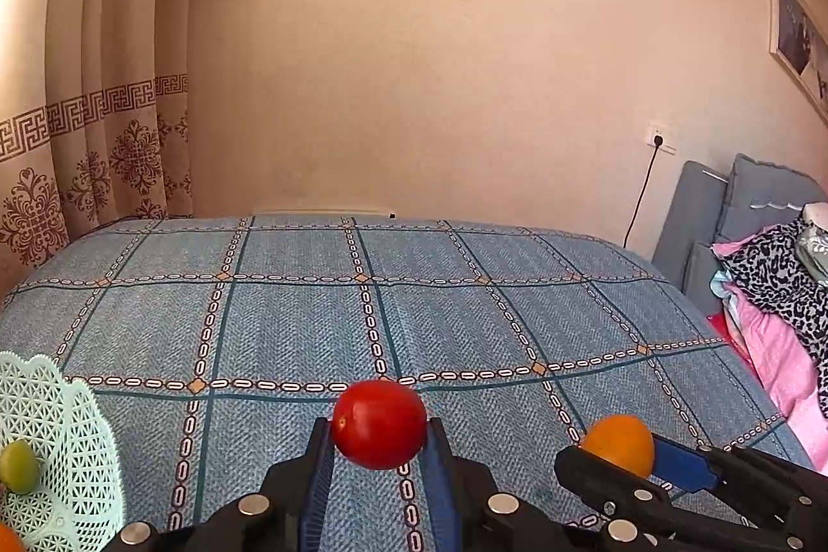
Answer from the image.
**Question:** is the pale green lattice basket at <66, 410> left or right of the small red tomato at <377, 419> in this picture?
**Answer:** left

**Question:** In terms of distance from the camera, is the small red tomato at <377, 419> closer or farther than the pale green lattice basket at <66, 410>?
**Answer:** closer

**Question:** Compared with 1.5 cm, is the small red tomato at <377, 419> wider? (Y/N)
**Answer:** Y

